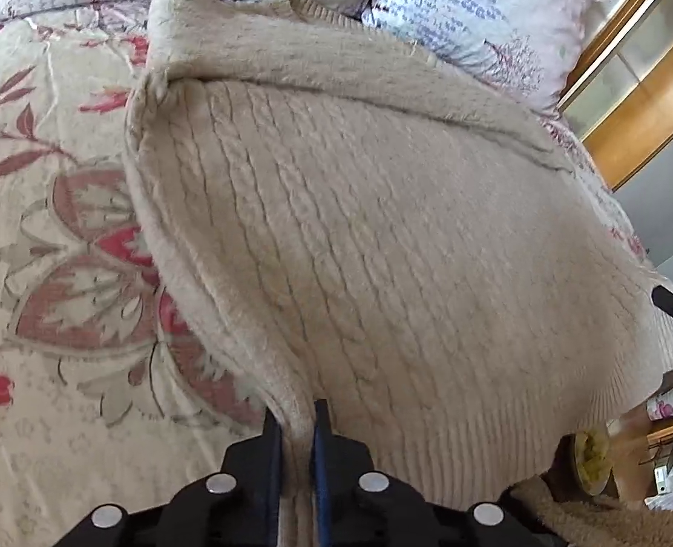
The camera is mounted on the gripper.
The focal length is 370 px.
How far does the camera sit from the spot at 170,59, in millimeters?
187 millimeters.

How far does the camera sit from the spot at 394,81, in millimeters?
280 millimeters.

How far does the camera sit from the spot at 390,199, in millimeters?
206 millimeters.

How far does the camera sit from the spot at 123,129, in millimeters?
170 millimeters.

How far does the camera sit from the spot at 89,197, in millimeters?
142 millimeters.

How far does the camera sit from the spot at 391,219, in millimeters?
198 millimeters.

